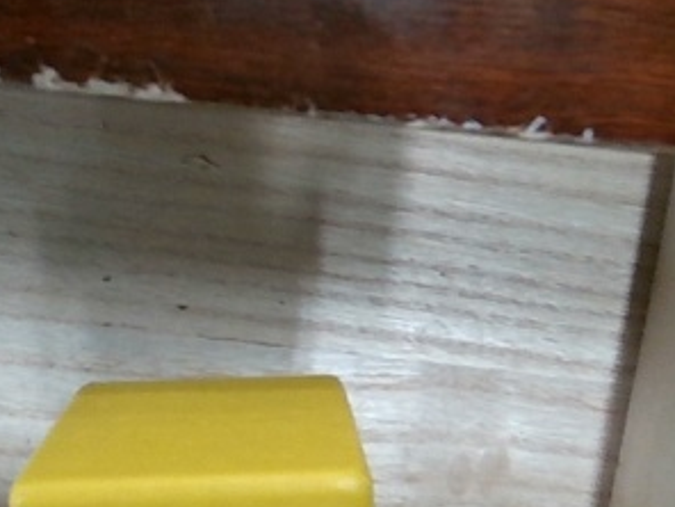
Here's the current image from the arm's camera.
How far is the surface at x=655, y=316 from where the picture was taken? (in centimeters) 22.4cm
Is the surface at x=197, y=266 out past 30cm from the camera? No
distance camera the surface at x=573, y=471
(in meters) 0.234m
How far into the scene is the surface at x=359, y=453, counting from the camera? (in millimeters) 128mm
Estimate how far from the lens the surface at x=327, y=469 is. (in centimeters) 12.2cm
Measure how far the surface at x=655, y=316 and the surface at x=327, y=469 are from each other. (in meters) 0.130m
